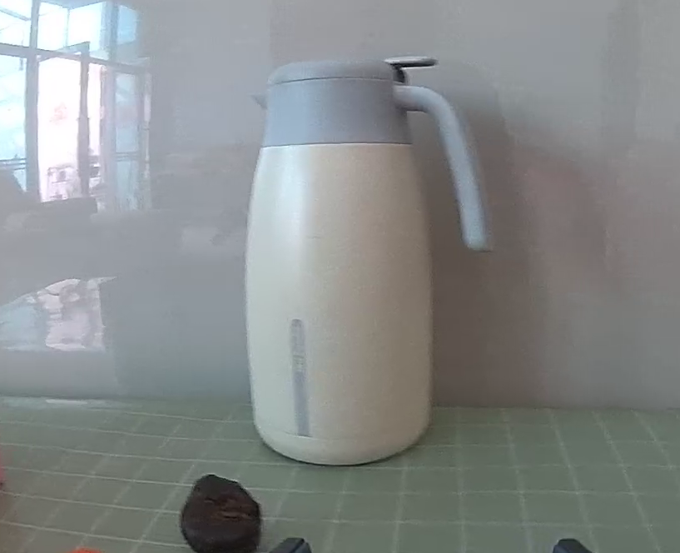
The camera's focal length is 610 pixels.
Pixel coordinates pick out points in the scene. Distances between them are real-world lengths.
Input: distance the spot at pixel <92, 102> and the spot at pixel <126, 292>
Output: Going straight from the spot at pixel <92, 102> to the spot at pixel <126, 292> covers 18 centimetres.
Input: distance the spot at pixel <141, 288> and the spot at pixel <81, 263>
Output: Going straight from the spot at pixel <141, 288> to the spot at pixel <81, 263> covers 7 centimetres.
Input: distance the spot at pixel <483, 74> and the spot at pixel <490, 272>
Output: Going straight from the spot at pixel <483, 74> to the spot at pixel <490, 272> covers 16 centimetres.
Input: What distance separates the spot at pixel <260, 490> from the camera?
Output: The z-distance from the camera to the spot at pixel <260, 490> is 38 centimetres.
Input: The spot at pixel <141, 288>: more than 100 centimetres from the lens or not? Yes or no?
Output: no
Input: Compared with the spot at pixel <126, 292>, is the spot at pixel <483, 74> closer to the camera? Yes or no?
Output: yes
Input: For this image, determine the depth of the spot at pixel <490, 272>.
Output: The photo places the spot at pixel <490, 272> at a depth of 50 centimetres.
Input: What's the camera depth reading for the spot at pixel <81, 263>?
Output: The distance from the camera to the spot at pixel <81, 263> is 57 centimetres.
